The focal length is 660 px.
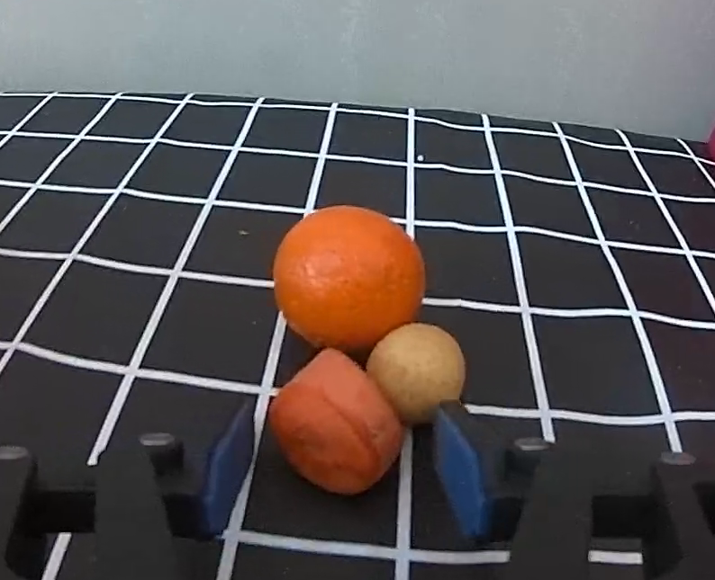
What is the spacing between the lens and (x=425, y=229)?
0.25 m

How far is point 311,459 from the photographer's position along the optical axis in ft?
0.48

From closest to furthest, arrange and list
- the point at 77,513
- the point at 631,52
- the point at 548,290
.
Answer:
1. the point at 77,513
2. the point at 548,290
3. the point at 631,52

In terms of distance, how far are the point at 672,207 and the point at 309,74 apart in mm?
213

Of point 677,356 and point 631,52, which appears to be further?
point 631,52

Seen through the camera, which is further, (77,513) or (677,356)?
(677,356)

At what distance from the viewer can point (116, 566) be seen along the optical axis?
0.06 meters

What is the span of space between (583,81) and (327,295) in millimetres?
267

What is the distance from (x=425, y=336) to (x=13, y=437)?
0.11m

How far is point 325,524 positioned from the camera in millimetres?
151

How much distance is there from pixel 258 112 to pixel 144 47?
101mm

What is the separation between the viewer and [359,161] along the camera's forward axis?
293 mm

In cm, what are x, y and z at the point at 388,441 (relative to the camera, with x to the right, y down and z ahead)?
(0.7, 3.5, 15.0)

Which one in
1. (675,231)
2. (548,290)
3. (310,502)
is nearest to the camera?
(310,502)

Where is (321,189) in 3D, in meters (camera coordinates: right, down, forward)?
(-0.014, -0.041, 0.271)

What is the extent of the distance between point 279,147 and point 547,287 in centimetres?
13.8

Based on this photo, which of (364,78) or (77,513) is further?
(364,78)

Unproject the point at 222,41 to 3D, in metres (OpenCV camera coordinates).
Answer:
(-0.077, -0.142, 0.362)

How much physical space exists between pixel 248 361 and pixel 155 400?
0.03 metres

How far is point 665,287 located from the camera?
0.23 m

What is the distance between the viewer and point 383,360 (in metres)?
0.17

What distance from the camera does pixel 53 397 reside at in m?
0.17

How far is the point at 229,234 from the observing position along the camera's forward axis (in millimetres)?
242
